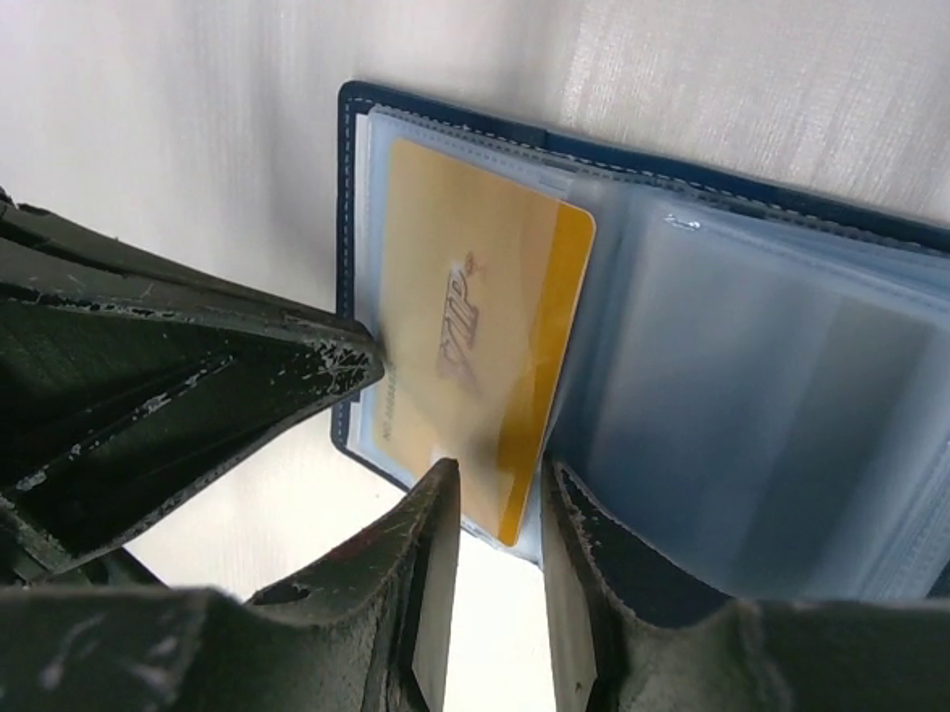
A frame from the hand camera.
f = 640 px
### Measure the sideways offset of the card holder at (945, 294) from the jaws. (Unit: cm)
My estimate is 6.7 centimeters right.

